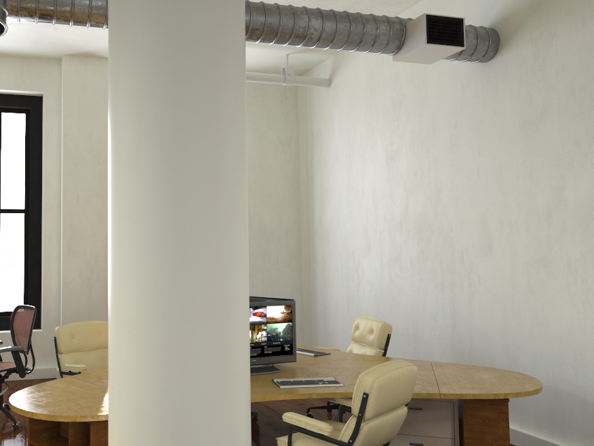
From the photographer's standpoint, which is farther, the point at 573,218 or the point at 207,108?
the point at 573,218

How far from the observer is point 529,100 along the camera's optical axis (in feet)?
18.5

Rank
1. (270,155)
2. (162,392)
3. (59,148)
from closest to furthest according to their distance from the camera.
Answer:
1. (162,392)
2. (59,148)
3. (270,155)

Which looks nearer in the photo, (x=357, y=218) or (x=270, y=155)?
(x=357, y=218)

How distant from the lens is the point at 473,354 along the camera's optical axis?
6227mm

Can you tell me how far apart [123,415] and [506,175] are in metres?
4.71

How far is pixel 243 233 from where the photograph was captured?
7.00 feet

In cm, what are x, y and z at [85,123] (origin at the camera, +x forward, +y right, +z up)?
(792, -290, 137)

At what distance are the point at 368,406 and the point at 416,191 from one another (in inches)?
149

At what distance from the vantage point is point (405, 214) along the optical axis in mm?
7182

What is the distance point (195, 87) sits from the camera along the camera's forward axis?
78.5 inches

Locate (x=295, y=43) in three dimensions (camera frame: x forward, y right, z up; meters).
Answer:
(5.17, -0.02, 1.52)

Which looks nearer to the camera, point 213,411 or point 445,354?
point 213,411

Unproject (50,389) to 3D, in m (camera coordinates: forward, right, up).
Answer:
(4.02, -1.72, -1.18)

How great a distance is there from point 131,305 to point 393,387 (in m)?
2.20

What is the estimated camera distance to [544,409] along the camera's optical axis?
217 inches

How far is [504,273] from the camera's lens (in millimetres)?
5881

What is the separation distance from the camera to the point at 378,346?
6.10 meters

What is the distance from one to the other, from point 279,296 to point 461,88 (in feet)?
14.1

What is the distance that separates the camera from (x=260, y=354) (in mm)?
4925

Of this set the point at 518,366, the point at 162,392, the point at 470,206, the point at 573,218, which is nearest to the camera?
the point at 162,392

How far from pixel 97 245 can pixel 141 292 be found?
6367 mm

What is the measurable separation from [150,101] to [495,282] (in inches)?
185
